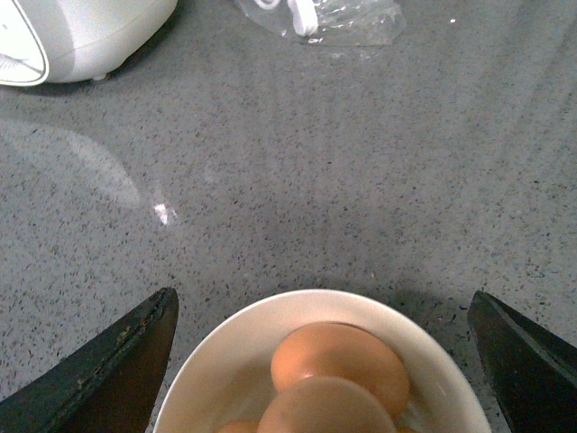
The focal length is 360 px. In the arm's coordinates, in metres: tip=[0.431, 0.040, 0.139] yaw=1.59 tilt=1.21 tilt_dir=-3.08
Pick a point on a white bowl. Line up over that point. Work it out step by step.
White bowl: pixel (223, 383)
Going straight down, the gripper lands at: (322, 358)
Gap right in the picture ~ -0.041 m
Gap up in the picture ~ -0.005 m
Picture right, in the arm's axes = (cos(yaw), sin(yaw)) = (cos(1.59), sin(1.59)) = (-0.019, 1.000)
Picture up, in the arm's axes = (-sin(yaw), cos(yaw)) = (-1.000, -0.019)
Move = gap right * picture right + gap up * picture up = -0.041 * (-0.019, 1.000) + (-0.005) * (-1.000, -0.019) = (0.006, -0.041) m
Goal = tip + move = (0.431, 0.040) + (0.006, -0.041) = (0.437, -0.001) m
Length of the move = sqrt(0.006**2 + (-0.041)**2) = 0.041 m
Lined up to begin with (within 0.02 m)? 0.041 >= 0.02, so no
